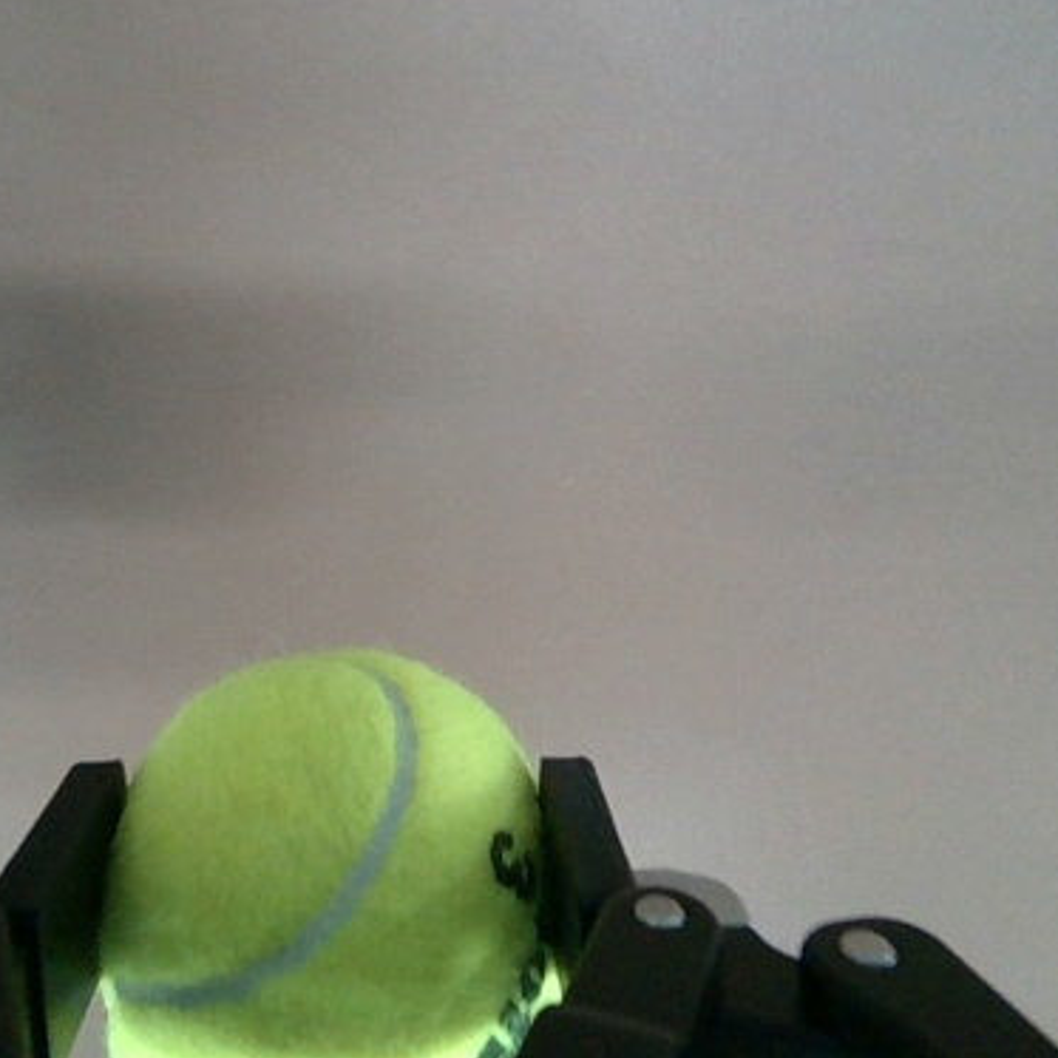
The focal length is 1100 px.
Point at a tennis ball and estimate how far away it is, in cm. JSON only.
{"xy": [324, 875], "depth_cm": 12.5}
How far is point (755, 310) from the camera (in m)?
0.331
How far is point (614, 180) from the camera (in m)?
0.311
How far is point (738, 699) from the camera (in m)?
0.401
